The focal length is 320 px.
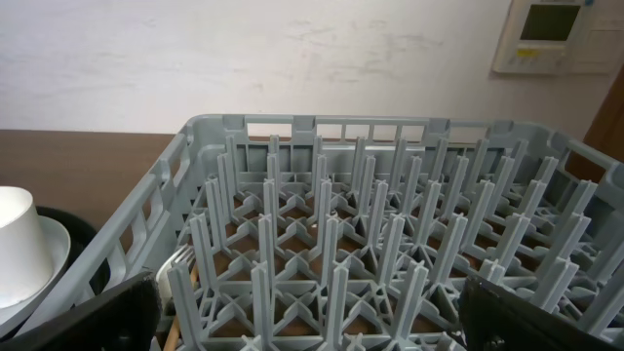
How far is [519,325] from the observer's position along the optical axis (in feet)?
0.227

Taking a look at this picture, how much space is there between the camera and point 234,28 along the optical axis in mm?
536

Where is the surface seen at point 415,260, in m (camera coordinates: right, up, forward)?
(0.113, -0.091, 0.334)

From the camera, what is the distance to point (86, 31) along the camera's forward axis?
533 mm

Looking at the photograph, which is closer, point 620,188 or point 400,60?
point 620,188

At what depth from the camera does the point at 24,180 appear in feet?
1.521

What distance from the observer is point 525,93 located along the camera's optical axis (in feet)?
1.971

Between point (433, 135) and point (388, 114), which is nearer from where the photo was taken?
point (433, 135)

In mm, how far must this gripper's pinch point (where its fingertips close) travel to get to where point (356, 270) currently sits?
229

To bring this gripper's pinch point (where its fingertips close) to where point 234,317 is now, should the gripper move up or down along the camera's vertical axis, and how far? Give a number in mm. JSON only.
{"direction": "down", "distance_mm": 84}

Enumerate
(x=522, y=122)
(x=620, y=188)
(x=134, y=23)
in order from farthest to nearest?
(x=134, y=23) → (x=522, y=122) → (x=620, y=188)

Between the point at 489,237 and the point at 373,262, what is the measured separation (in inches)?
5.98

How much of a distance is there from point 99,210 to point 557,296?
0.505m

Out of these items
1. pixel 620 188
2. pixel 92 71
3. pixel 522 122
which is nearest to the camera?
pixel 620 188

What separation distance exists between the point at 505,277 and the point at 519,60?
440 mm

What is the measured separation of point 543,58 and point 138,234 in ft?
2.283

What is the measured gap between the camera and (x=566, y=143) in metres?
0.410

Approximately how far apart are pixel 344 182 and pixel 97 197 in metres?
0.345

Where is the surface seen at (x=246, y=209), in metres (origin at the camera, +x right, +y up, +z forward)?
(-0.080, -0.044, 0.402)

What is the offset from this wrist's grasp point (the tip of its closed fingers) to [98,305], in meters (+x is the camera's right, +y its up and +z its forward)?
(-0.047, 0.006, -0.025)

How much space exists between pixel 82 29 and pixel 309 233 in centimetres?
52.4

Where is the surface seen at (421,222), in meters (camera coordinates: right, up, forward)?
(0.123, -0.053, 0.345)

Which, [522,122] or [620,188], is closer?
[620,188]

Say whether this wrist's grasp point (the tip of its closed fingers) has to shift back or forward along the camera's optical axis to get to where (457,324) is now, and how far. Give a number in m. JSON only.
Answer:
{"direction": "forward", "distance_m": 0.168}

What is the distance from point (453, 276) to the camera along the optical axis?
12.43 inches

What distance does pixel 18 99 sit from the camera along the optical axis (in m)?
0.587

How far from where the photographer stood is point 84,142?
58.1cm
